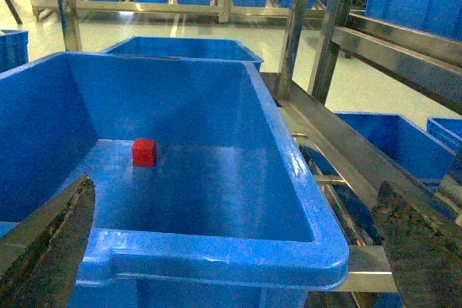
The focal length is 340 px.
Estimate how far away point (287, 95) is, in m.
1.029
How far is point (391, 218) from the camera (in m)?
0.093
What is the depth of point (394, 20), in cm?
88.3
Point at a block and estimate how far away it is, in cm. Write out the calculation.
Location: (144, 152)
Edge pixels: (144, 138), (144, 167)
Apparent span = 167 − 138 = 29 px
Real span ≈ 4.8 cm
Distance from the camera = focal length × real span / apparent span = 340 × 4.8 / 29 = 56.3 cm
